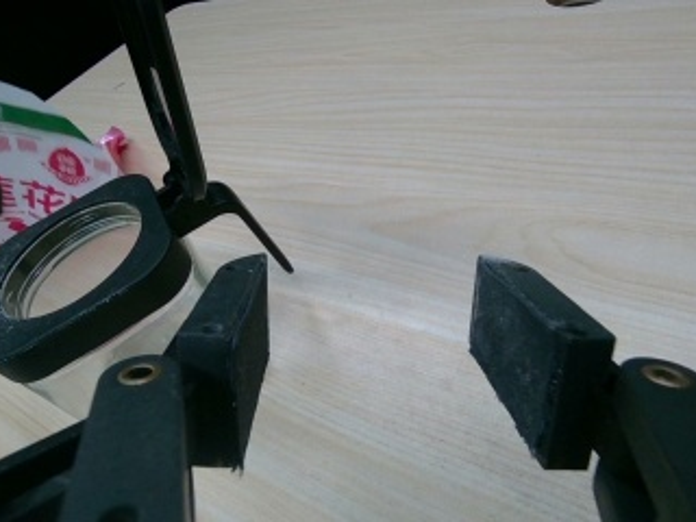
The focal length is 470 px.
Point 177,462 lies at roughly 0.052 m from the camera.
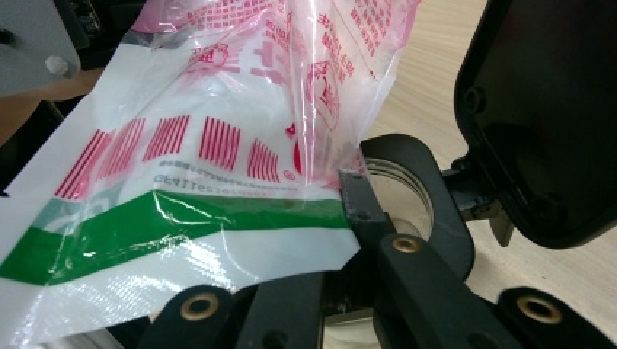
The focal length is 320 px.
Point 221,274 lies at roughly 0.065 m from the camera.
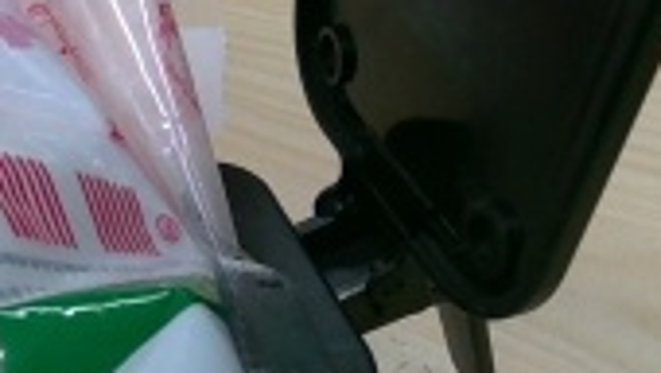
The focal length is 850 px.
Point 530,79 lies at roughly 0.105 m from the camera.
